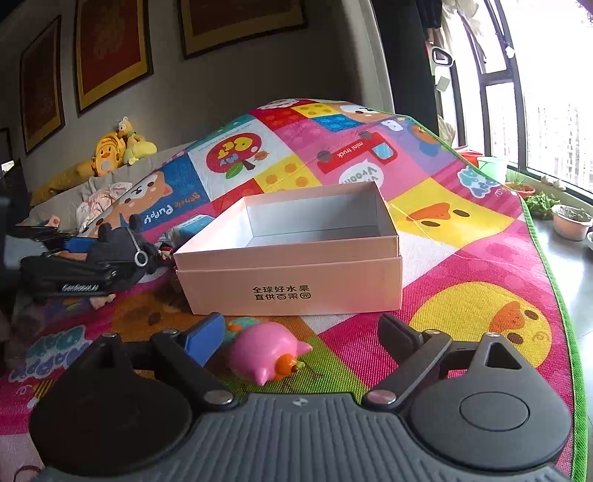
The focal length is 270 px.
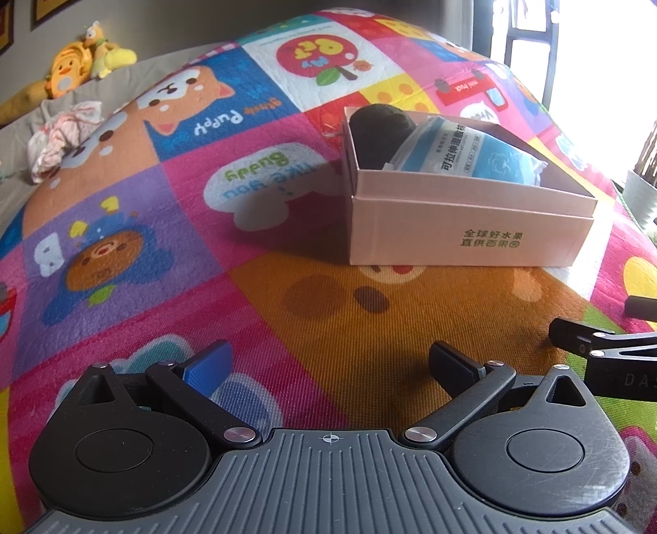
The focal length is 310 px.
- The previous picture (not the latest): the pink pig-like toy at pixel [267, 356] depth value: 15 centimetres.
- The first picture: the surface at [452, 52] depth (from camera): 167 centimetres.
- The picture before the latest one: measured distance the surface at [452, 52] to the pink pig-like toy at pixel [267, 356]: 270 centimetres.
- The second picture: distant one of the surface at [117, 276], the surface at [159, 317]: The surface at [117, 276].
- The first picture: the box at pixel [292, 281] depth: 22 centimetres.
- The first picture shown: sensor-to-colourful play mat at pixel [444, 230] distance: 34 centimetres.
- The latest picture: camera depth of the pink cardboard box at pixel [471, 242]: 19 centimetres.
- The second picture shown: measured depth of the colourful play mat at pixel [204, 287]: 20 centimetres.
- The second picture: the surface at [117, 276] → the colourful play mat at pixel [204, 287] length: 9 centimetres.
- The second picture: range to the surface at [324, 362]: 15 centimetres.
